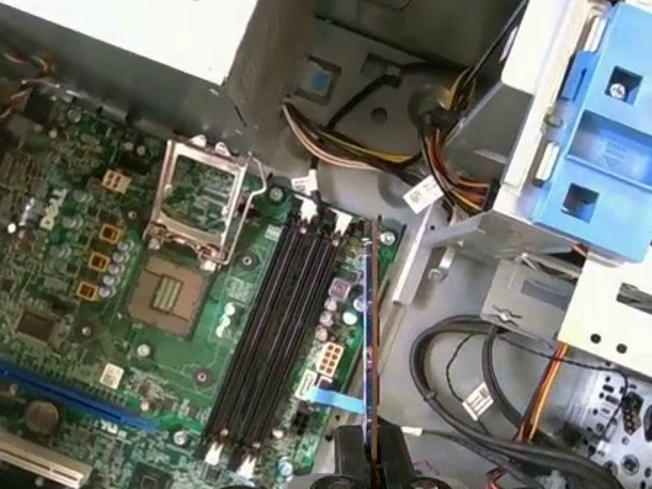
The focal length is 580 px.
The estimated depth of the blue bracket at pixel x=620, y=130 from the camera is 20 cm.
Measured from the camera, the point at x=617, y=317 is 20 cm away.
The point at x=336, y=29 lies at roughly 36 cm from the camera.
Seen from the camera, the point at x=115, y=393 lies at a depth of 34 cm.
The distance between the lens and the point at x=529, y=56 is 21 cm.
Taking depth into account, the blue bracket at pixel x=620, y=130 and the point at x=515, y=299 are 12 cm apart.
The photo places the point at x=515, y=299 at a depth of 30 cm.
